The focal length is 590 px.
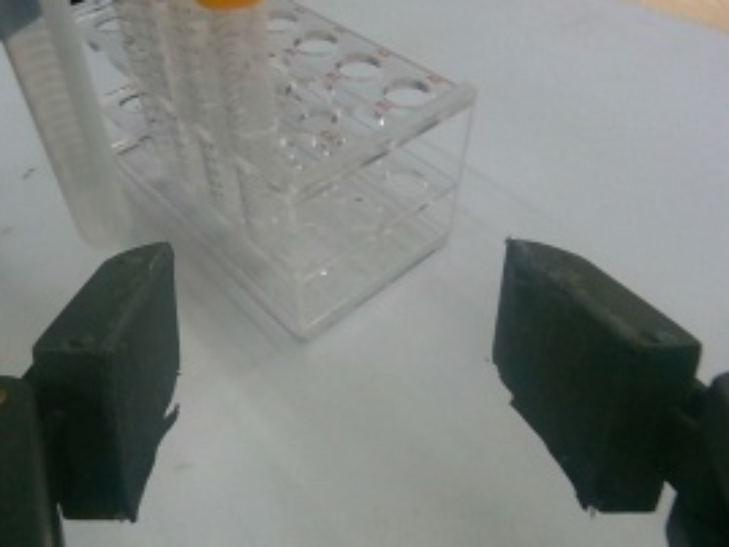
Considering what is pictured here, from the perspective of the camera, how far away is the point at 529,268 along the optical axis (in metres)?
0.097

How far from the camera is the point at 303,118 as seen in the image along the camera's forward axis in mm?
199

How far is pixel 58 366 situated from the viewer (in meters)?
0.067

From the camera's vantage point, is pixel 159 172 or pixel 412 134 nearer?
pixel 412 134

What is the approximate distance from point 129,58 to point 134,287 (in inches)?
6.72

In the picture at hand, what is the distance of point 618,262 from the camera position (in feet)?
0.830

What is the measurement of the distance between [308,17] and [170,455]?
176mm

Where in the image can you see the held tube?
(55, 115)

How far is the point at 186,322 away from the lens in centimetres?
22.4

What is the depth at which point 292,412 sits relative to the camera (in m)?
0.201

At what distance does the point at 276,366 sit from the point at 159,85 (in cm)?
11.2

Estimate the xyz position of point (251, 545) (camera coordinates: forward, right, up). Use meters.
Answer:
(0.171, -0.034, -0.081)

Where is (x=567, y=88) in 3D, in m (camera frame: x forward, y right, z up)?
(0.337, 0.108, 0.100)

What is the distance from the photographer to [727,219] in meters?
0.272

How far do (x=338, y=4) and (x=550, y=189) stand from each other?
0.211 metres

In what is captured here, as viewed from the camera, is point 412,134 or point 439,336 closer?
point 412,134

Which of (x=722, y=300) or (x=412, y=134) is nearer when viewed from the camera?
(x=412, y=134)

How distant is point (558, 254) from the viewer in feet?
0.325
